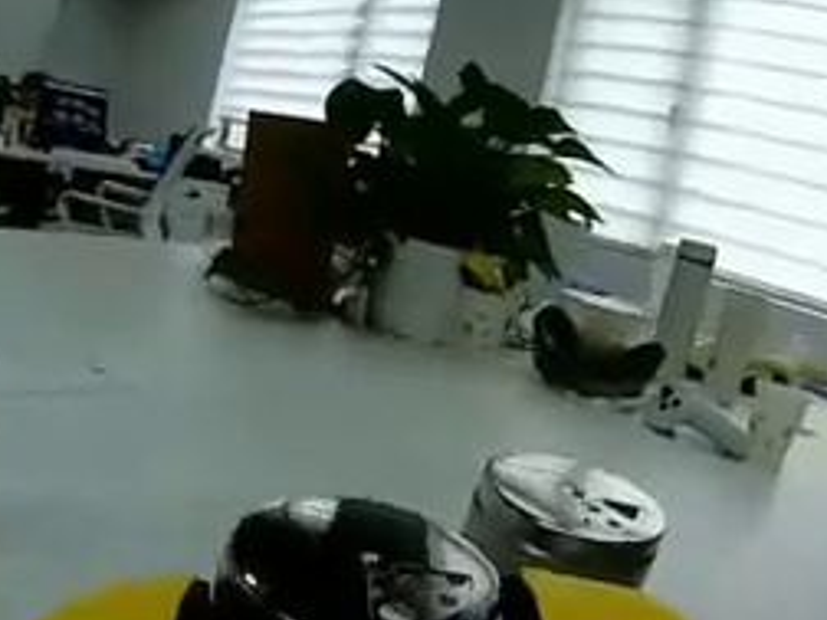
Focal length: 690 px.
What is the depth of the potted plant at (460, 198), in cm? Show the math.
Actual size ≈ 28.5 cm
Endpoints: (347, 215), (571, 182)
Apparent size = sqrt((571 - 347)^2 + (215 - 182)^2) = 226 px
Distance = focal length * actual size / apparent size = 690 * 28.5 / 226 = 87.0 cm
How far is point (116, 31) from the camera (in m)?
5.037
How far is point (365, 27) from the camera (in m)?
3.384
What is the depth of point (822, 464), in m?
0.686
